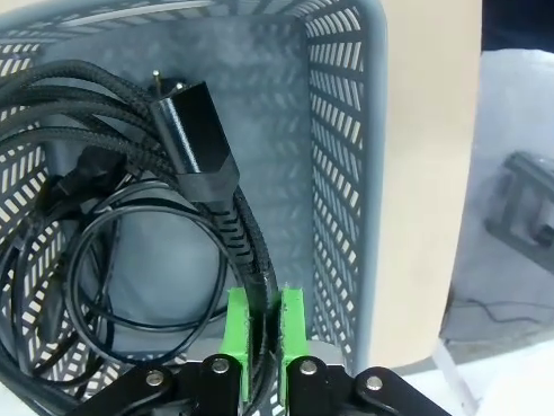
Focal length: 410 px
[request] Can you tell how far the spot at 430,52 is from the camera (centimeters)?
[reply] 27.8 cm.
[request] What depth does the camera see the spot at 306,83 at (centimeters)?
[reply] 27.8 cm.
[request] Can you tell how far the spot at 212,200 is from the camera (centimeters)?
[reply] 11.9 cm.
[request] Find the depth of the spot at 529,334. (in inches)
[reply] 63.4 in.
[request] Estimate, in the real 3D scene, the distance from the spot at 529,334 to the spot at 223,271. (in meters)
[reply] 1.861 m.
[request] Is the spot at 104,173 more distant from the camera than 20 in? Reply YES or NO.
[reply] NO.
